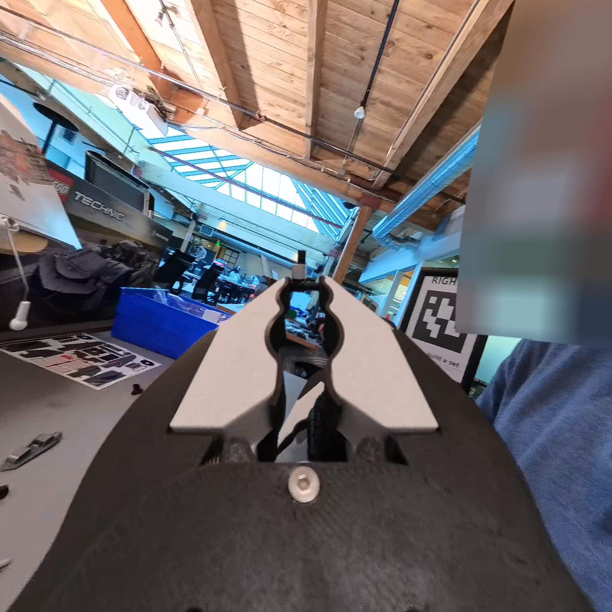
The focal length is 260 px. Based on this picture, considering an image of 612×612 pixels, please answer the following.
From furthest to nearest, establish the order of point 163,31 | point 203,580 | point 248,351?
1. point 163,31
2. point 248,351
3. point 203,580

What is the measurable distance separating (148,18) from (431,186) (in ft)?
13.028

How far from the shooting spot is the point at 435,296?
2.428 ft

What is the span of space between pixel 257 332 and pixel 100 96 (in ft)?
20.144

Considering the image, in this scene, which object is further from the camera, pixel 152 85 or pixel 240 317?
pixel 152 85

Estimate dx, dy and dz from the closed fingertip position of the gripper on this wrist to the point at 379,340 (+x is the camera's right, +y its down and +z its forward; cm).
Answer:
(2.6, 2.8, -6.2)

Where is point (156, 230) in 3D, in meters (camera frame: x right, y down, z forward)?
(-0.380, -0.193, 0.655)

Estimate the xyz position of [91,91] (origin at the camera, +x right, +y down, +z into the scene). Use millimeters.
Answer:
(-3399, -3405, 4066)

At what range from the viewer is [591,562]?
17.8 cm

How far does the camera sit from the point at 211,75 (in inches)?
144.67

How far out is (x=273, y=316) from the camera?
10.1cm

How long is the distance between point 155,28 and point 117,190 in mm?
4248

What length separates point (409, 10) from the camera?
2077 millimetres

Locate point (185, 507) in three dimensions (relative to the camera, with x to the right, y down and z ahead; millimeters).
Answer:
(-22, 36, 46)

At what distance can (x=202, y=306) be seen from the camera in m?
0.726

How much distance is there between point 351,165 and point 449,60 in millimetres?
2296

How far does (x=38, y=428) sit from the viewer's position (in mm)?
249

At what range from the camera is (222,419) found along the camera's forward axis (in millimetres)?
64

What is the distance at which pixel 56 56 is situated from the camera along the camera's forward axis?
3964mm

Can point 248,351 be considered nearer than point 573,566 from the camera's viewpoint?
Yes

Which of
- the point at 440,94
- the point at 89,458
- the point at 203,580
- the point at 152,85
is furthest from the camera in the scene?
the point at 152,85

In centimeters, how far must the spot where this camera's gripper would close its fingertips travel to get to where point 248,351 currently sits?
7.6

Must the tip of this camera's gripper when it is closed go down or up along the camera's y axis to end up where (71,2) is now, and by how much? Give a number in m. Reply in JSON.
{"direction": "up", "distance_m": 3.903}

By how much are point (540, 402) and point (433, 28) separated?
10.264 feet

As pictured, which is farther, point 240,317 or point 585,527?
point 585,527

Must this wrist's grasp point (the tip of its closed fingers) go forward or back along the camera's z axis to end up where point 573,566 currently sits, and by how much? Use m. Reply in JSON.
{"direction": "forward", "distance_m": 0.031}

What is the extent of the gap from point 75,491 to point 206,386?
242mm
